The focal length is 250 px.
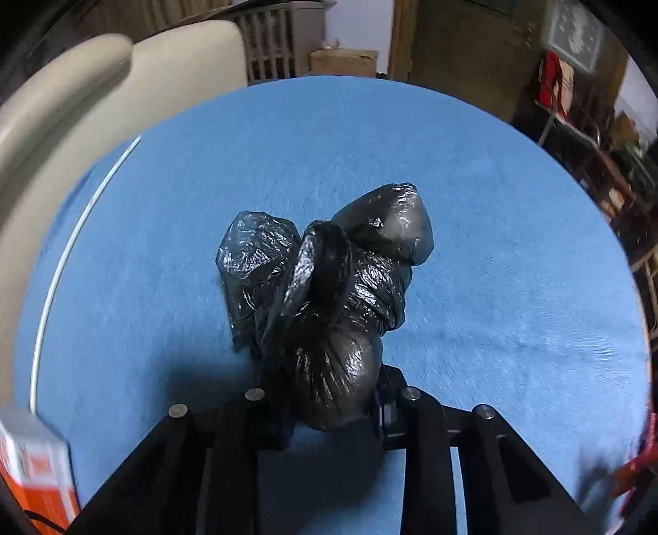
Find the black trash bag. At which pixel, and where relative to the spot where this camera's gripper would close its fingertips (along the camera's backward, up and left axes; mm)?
[329, 313], offset (47, 25, -1)

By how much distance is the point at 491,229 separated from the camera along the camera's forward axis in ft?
0.545

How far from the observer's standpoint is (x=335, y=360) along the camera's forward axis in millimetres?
81

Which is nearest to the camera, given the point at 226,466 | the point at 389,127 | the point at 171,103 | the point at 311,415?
the point at 226,466

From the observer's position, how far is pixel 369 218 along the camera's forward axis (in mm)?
99

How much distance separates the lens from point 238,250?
10.9 centimetres

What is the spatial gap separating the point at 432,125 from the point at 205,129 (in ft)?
0.909

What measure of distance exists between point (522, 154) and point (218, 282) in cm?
38.6

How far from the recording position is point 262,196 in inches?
7.10

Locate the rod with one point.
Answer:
(70,246)

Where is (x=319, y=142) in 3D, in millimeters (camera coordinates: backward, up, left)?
(-215, 134, 8)

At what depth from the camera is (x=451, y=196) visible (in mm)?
181

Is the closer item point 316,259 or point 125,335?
point 316,259

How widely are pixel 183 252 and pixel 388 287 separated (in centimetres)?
14.4

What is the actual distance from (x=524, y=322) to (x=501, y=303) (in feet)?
0.079

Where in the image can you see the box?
(33, 464)

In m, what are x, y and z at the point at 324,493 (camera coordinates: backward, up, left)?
(-0.093, -0.104, 0.002)

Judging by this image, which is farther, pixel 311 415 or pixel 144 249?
pixel 144 249

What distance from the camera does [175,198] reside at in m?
0.186

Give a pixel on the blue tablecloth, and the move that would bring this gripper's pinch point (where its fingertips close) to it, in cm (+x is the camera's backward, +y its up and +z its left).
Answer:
(493, 205), offset (-4.8, 10.1, -14.4)

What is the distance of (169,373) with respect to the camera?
121mm
